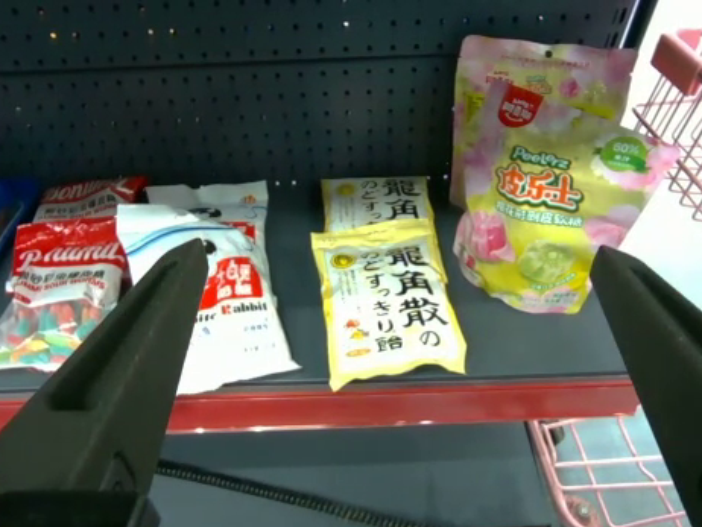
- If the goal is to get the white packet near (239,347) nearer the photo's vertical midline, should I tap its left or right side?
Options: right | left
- left
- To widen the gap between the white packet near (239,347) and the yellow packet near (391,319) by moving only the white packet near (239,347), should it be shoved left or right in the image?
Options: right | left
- left
